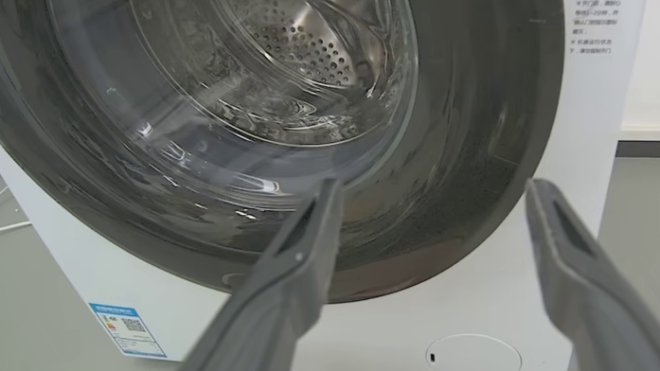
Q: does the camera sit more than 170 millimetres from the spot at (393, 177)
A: Yes.
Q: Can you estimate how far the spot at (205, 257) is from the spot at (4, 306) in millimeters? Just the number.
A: 673
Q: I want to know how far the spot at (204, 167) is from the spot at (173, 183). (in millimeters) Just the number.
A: 31
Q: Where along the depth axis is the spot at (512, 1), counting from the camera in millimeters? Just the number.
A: 260
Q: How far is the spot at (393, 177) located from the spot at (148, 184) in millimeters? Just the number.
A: 241
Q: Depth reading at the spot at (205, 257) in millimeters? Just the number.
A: 495
